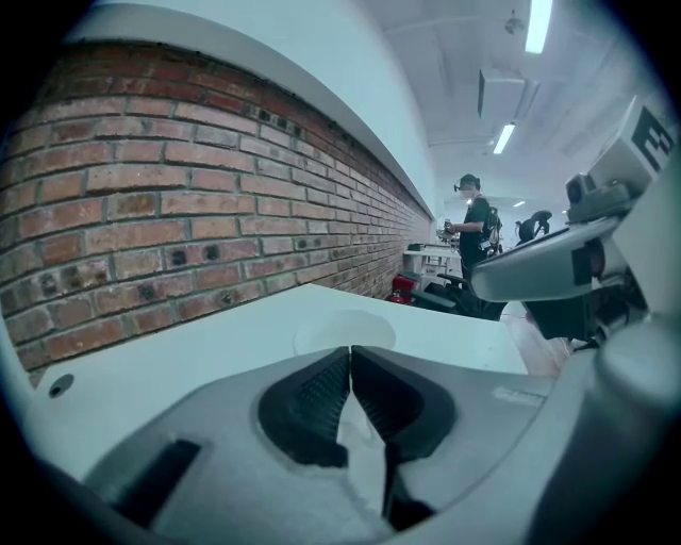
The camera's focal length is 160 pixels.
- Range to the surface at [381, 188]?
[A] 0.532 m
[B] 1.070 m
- B
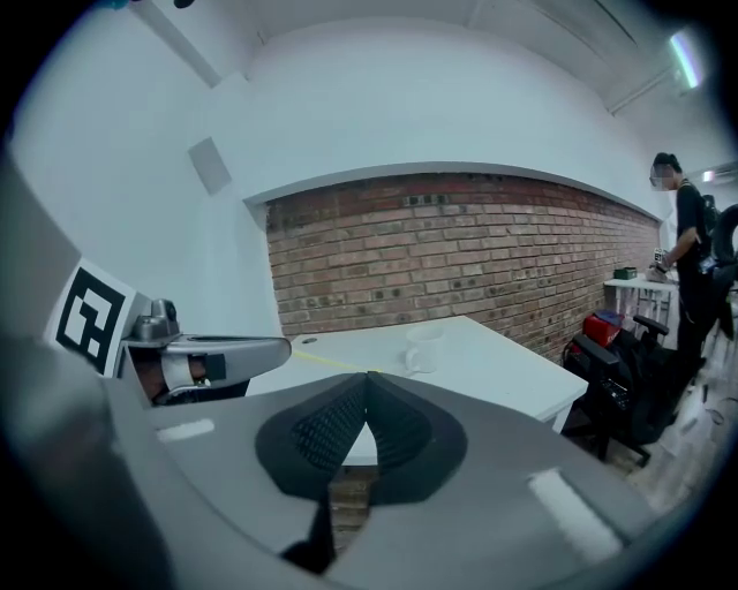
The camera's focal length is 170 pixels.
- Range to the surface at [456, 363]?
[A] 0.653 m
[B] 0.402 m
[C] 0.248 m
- B
